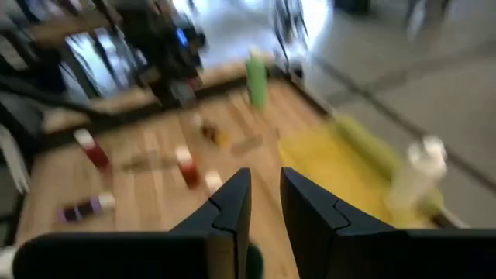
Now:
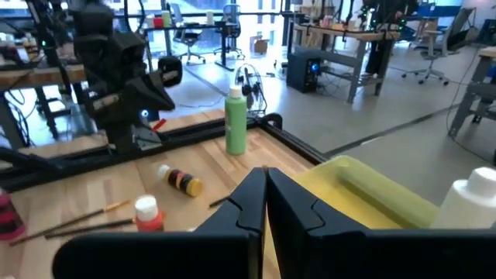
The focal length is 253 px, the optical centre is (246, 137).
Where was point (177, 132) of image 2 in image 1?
[210, 87]
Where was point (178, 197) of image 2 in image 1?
[209, 144]
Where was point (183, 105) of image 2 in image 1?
[222, 38]
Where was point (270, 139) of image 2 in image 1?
[291, 91]
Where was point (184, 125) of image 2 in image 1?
[215, 82]
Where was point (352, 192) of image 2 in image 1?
[350, 146]
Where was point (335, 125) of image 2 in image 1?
[382, 58]
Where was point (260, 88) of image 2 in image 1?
[302, 18]
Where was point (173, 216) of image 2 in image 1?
[205, 161]
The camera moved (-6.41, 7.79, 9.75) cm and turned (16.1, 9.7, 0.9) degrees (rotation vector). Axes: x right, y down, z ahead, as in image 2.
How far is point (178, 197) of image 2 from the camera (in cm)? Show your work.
Match in image 1: (209, 144)
Lens distortion: small
Without the rotation = (209, 144) rotated by (-16.1, -9.7, -0.9) degrees = (161, 221)
Shift in y = 221 − 197 = 24 px
Pixels from centre = 221 − 137 = 84 px
Depth = (focal length × move down − pixels from centre × move ahead) / shift = (253 × 7.79 − 84 × 9.75) / 24 = (1970.87 − 819) / 24 = 1151.87 / 24 = 48.0 cm
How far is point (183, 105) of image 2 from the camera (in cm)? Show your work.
Match in image 1: (222, 38)
Lens distortion: small
Without the rotation = (222, 38) rotated by (-16.1, -9.7, -0.9) degrees = (180, 113)
Shift in y = 113 − 105 = 8 px, too small to triangulate
Estimated depth ≈ 294.9 cm
